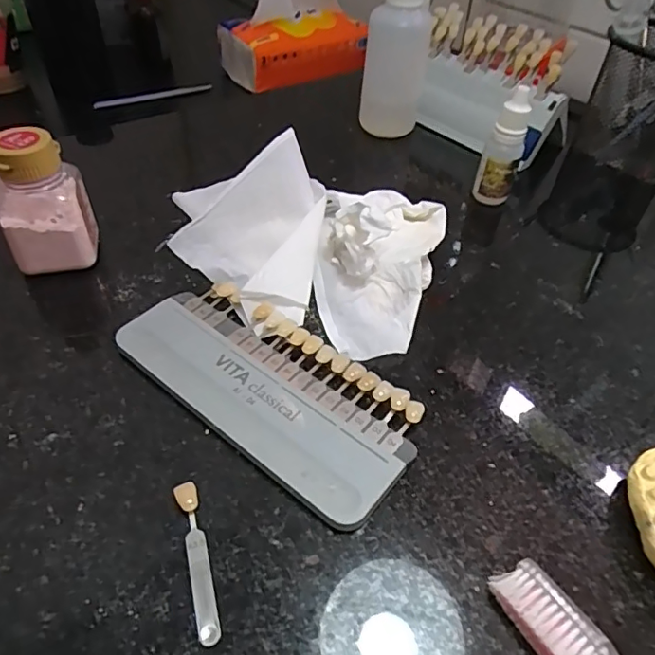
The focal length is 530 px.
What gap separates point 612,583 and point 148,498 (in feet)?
0.58

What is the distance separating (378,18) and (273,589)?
376 mm

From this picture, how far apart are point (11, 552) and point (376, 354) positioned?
16.9 centimetres

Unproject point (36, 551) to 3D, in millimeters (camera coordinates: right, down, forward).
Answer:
(-106, 81, 194)

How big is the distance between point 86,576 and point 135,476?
4.0 centimetres

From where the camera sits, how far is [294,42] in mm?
641

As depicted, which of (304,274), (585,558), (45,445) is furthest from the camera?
(304,274)

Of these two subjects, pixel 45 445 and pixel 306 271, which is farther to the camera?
pixel 306 271

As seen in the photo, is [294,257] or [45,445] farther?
[294,257]

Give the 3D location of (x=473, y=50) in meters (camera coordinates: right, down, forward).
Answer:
(0.117, -0.221, 0.422)

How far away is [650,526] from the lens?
0.640ft

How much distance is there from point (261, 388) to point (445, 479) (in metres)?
0.09

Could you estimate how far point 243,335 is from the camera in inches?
10.54

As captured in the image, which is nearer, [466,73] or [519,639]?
[519,639]

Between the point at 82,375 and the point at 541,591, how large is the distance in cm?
21.2

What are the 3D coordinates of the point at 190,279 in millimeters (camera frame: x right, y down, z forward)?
(-78, -27, 298)

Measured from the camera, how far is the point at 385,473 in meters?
0.21

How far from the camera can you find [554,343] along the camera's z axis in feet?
0.92

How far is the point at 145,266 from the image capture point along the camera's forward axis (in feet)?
1.00

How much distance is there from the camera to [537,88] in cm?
39.0

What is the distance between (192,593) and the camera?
185 mm

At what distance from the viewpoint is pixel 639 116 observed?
16.41 inches

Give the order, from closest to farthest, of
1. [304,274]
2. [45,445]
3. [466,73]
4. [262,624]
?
[262,624] < [45,445] < [304,274] < [466,73]
